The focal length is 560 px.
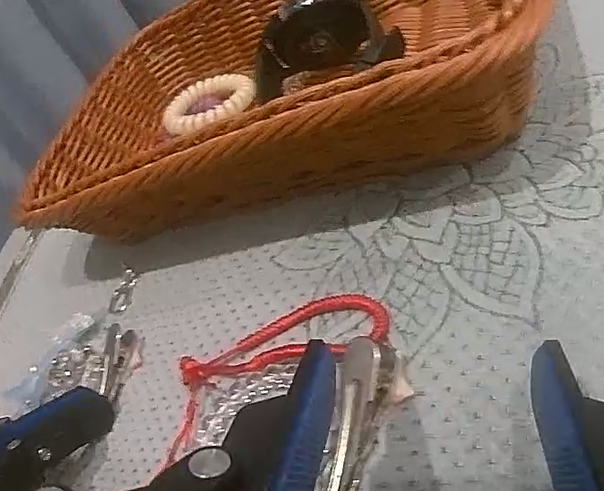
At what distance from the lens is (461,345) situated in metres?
0.158

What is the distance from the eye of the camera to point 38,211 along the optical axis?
258mm

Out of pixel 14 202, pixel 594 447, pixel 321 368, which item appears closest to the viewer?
pixel 594 447

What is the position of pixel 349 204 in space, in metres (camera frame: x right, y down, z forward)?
(0.019, -0.017, 0.227)

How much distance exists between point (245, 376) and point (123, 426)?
0.069m

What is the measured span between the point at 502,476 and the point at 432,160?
12.2 centimetres

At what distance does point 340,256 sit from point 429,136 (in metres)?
0.056

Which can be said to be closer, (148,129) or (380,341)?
(380,341)

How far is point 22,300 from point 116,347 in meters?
0.159

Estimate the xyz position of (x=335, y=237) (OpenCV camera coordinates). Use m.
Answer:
(0.013, -0.003, 0.218)

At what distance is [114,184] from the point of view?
0.722ft

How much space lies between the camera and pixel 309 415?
99 millimetres

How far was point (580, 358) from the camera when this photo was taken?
134 mm

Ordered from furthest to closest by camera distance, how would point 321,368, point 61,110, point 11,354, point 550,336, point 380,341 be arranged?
point 61,110, point 11,354, point 380,341, point 550,336, point 321,368

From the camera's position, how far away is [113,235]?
0.982 feet

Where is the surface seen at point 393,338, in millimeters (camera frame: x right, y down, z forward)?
(28, 29, 173)

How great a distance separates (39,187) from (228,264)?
0.454 ft

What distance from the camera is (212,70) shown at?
37.7 centimetres

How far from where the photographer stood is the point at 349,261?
0.205m

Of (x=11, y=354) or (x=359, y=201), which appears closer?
(x=359, y=201)

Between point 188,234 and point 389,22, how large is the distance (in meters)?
0.159

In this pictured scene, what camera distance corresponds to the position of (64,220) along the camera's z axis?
0.823ft

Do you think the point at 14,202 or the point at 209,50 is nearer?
the point at 209,50
